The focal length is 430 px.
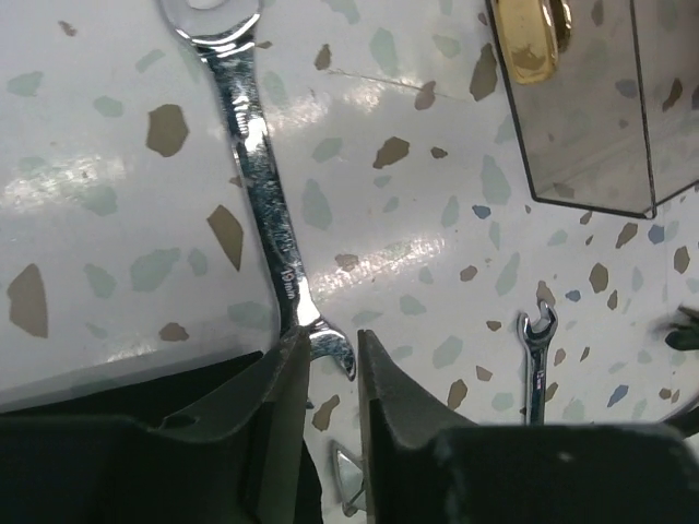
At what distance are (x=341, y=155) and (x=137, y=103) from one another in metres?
0.079

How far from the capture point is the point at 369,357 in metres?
0.111

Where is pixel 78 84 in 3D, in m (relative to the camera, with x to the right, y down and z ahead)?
(-0.095, -0.062, 0.144)

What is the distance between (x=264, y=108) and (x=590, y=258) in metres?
0.196

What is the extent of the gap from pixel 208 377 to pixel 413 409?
11.4 centimetres

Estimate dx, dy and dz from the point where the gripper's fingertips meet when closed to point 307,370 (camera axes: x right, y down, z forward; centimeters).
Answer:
(-1.0, 1.4, 0.9)

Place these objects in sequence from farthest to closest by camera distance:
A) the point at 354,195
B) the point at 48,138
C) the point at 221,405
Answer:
the point at 354,195, the point at 48,138, the point at 221,405

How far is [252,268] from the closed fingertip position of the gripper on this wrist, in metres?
0.052

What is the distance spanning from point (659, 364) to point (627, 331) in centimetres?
4.6

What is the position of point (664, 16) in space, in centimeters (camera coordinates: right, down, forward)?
(16.4, -13.2, 22.4)

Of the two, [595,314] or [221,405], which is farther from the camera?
[595,314]

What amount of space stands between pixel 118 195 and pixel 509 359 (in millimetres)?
208

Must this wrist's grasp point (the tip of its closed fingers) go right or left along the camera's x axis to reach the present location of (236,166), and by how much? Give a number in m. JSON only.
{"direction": "left", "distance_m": 0.039}

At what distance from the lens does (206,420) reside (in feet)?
0.232

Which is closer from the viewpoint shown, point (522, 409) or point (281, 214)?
point (281, 214)

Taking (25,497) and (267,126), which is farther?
(267,126)

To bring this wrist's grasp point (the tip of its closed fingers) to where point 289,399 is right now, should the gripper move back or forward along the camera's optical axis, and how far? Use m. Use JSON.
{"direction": "back", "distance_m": 0.034}

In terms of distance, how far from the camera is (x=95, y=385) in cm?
16.7

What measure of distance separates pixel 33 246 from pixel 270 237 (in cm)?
8.4

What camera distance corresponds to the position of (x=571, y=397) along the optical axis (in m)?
0.264

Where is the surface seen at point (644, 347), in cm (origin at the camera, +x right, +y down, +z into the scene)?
(19.1, 5.4, 27.9)

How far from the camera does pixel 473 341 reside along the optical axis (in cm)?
22.7

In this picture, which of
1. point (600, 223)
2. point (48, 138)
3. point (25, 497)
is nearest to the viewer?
point (25, 497)

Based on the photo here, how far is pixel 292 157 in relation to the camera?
0.174 meters

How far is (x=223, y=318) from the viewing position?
17.9 cm

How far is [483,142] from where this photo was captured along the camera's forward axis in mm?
203

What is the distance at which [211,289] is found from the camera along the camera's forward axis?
0.174 metres
